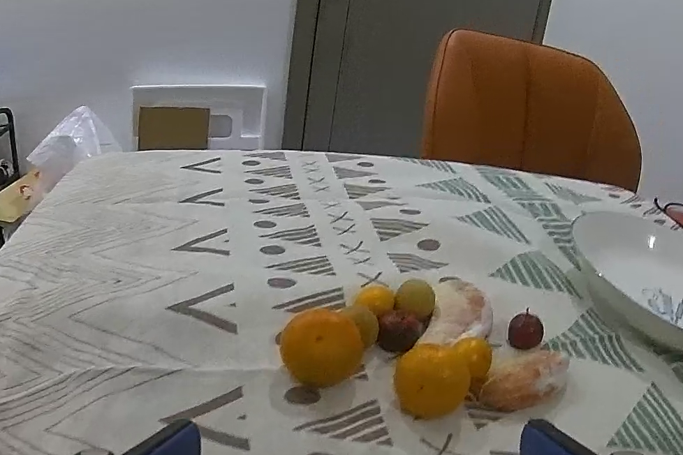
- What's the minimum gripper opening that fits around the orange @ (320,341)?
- approx. 4.3 centimetres
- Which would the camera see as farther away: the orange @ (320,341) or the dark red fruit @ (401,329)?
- the dark red fruit
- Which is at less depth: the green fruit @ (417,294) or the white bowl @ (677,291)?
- the green fruit
